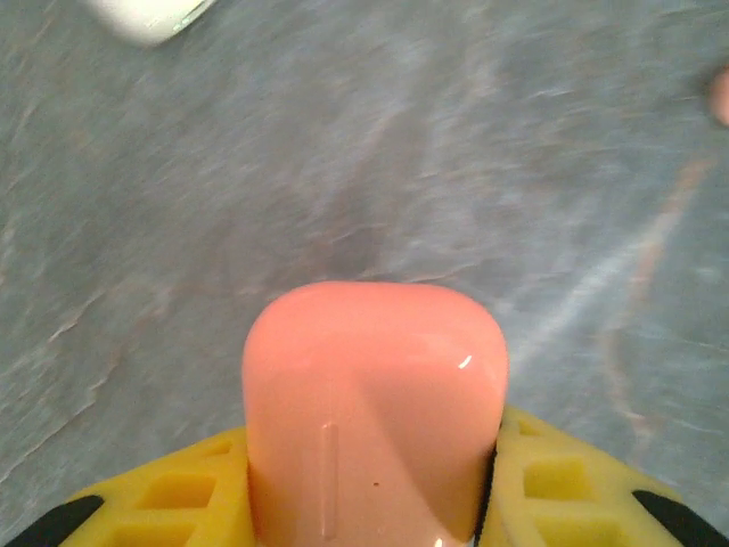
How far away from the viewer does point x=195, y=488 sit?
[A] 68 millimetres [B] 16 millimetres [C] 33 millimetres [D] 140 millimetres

[A]

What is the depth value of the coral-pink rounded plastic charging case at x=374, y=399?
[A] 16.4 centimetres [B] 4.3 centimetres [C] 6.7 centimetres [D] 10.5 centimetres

[C]

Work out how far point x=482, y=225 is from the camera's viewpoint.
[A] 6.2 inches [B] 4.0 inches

[A]

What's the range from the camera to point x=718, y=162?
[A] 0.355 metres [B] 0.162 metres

[B]

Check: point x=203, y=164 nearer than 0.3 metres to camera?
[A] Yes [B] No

[A]

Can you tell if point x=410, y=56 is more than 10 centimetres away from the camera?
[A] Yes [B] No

[A]

